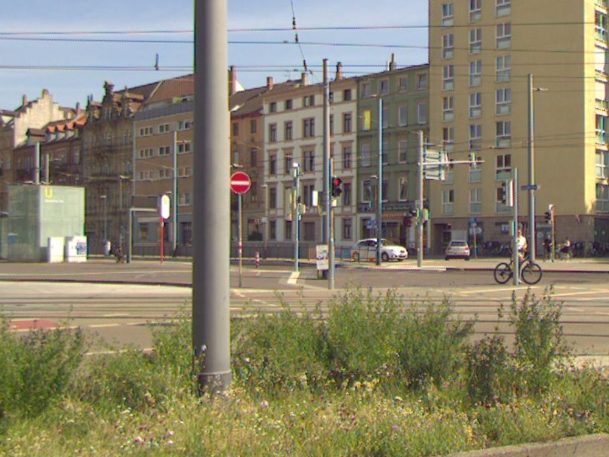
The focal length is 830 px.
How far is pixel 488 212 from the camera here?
230 ft

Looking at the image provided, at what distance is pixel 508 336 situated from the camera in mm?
7122

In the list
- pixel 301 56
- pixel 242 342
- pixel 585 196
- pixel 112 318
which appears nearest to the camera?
pixel 242 342

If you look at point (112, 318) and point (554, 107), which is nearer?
point (112, 318)

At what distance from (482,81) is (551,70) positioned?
21.9 ft

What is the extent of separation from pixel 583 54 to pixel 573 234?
13.9 m

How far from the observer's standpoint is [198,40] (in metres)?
6.34

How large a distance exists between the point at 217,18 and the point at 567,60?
2487 inches

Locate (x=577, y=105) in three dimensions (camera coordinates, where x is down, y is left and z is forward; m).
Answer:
(-9.37, -21.67, 63.96)

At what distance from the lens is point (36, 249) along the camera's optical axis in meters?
47.3

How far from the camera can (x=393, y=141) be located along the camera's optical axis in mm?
78156

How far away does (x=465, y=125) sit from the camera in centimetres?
7207

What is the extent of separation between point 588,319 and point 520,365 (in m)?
6.63

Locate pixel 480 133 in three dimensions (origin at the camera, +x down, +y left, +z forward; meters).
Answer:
(-7.90, -15.37, 70.62)

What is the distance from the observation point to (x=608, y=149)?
2633 inches

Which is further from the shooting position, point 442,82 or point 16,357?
point 442,82

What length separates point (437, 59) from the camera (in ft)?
243

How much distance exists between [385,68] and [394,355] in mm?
73448

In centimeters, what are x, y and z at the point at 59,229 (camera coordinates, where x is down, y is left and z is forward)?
(6, 1389, 4844)

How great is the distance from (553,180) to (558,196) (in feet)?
4.33

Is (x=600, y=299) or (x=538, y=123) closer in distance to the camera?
(x=600, y=299)

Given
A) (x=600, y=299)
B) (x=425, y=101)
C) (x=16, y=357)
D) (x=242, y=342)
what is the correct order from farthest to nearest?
(x=425, y=101), (x=600, y=299), (x=242, y=342), (x=16, y=357)

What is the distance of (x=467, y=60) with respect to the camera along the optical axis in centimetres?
7203
